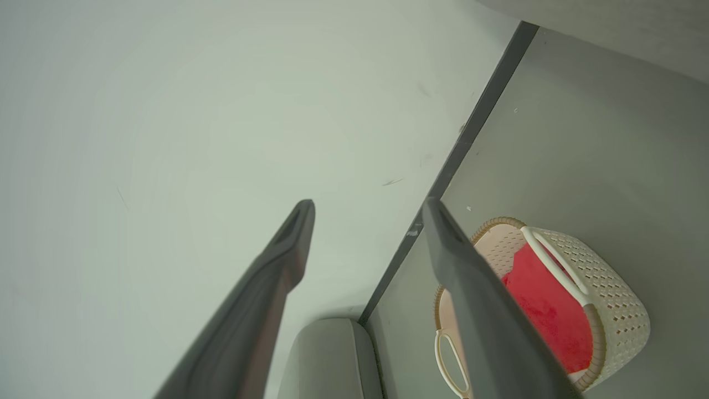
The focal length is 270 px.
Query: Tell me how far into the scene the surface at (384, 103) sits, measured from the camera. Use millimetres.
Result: ~578 millimetres
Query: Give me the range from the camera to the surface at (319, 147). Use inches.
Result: ~24.9 inches
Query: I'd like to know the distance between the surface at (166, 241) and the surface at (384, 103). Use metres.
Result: ~0.695 metres
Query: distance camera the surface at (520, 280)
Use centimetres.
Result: ~40.3 centimetres
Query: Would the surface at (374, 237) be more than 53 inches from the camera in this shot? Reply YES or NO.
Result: NO
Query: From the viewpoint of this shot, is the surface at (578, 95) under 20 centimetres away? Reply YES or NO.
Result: NO
